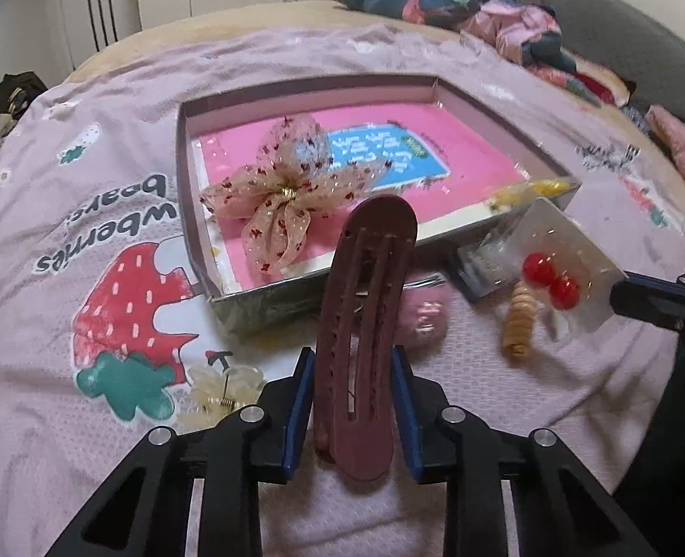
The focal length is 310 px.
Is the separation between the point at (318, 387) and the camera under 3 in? Nope.
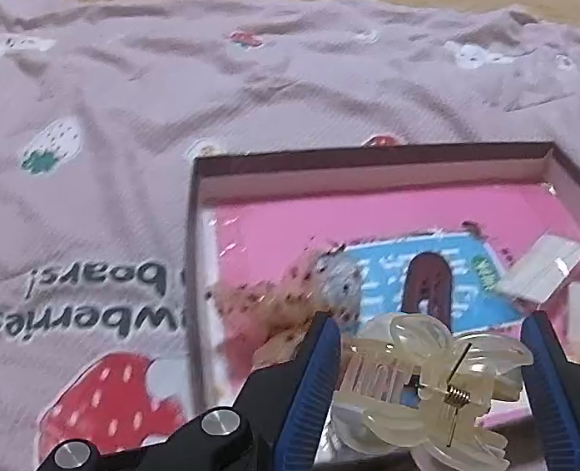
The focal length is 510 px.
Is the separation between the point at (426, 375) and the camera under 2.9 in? Nope.
